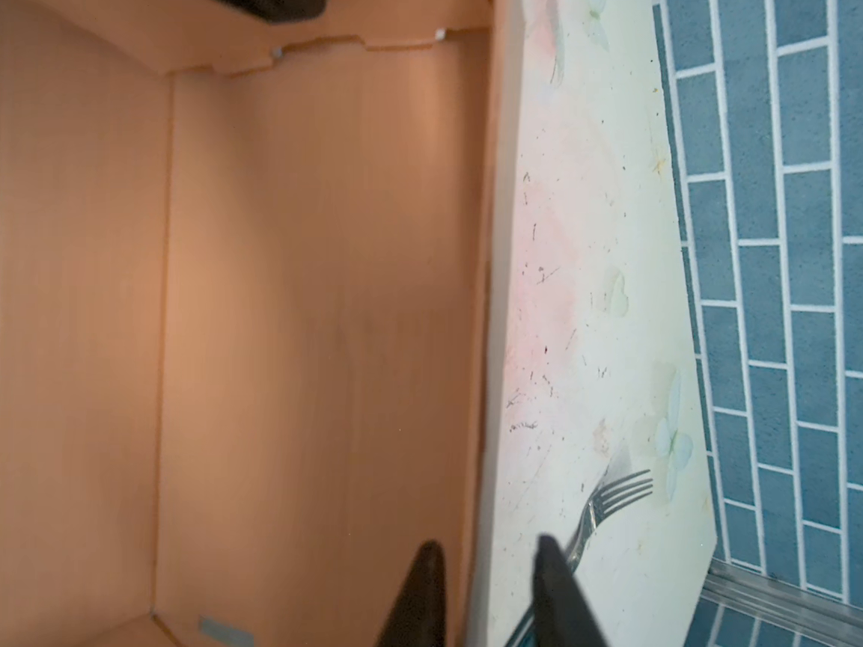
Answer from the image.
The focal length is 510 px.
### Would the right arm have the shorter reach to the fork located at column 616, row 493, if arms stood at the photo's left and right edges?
yes

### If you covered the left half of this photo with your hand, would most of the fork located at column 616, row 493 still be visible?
yes

